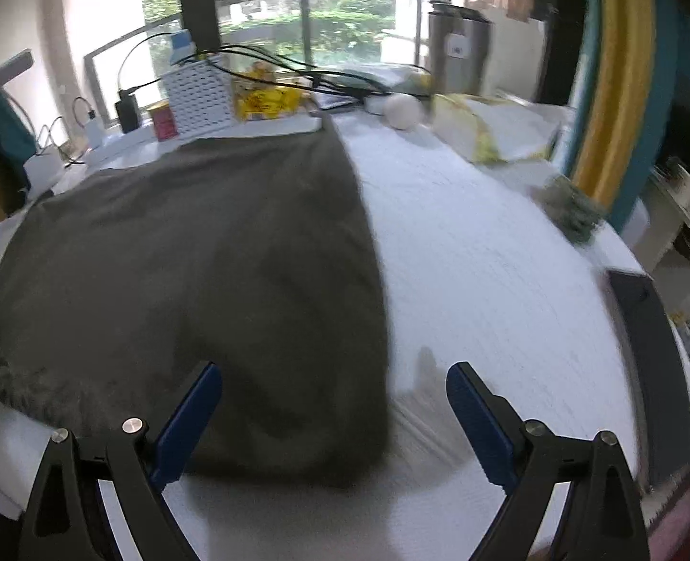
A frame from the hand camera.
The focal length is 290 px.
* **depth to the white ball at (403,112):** 287 mm.
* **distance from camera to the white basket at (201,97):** 317 mm.
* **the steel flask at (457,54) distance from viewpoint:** 245 mm.
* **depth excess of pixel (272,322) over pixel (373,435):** 35 mm.
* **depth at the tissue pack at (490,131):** 228 mm.
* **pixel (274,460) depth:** 103 mm.
